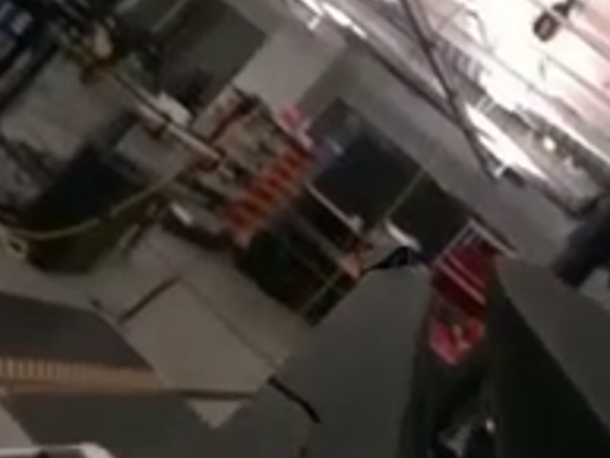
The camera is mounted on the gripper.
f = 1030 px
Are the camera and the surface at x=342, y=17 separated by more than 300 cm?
yep
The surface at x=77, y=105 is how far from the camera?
roughly 468 cm
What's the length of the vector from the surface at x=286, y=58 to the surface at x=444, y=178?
roughly 96 cm
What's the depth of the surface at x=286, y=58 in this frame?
roughly 492 cm
